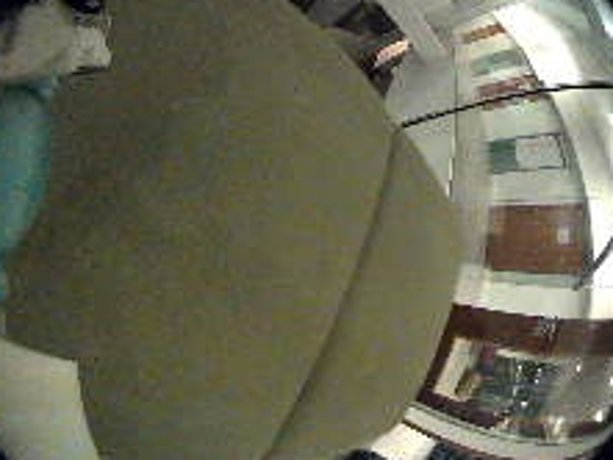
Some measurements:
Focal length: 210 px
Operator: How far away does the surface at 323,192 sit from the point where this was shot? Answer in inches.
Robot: 10.2 in
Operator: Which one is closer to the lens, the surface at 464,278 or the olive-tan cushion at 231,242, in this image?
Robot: The olive-tan cushion at 231,242
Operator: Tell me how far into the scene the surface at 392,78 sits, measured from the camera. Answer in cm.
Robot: 376.5 cm
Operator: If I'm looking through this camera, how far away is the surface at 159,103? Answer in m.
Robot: 0.141 m
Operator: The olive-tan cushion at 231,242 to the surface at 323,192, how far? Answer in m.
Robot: 0.129 m
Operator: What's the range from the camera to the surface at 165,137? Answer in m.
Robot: 0.149 m
